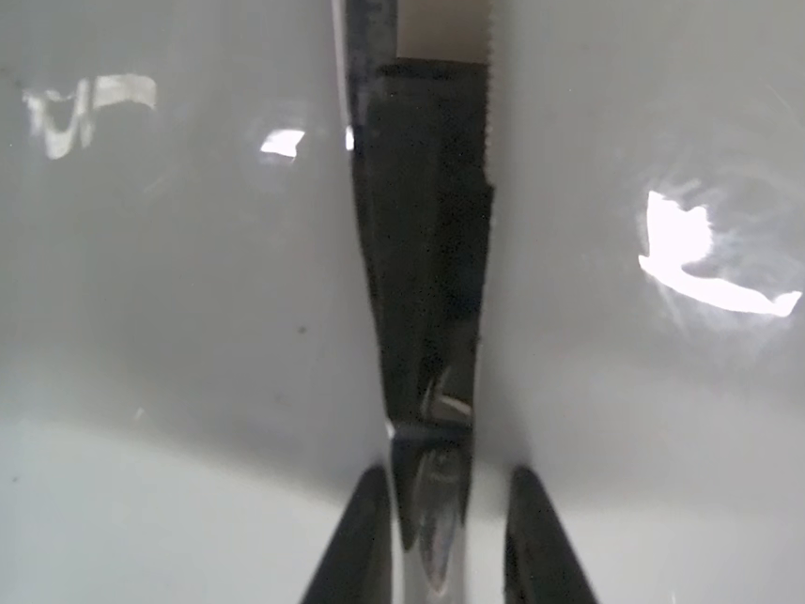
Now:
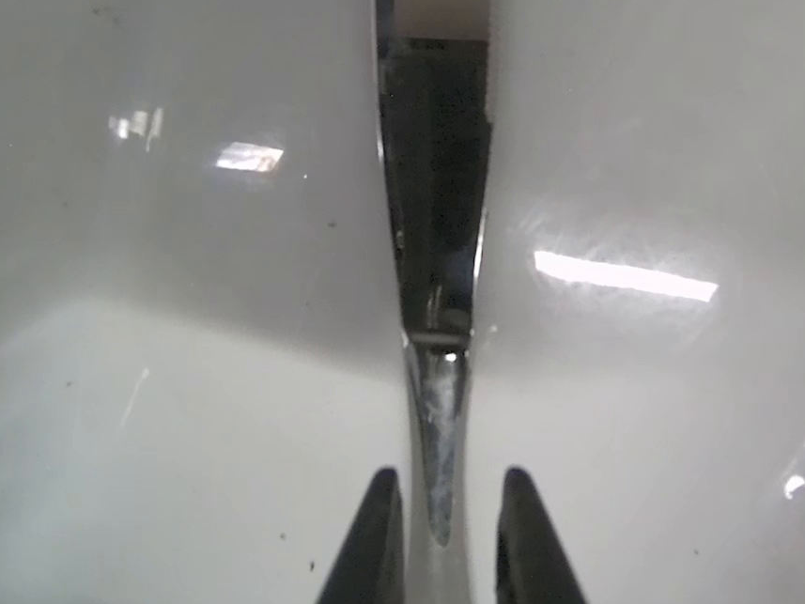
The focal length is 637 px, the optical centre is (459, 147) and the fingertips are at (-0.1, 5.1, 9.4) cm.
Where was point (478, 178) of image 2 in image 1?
[480, 249]
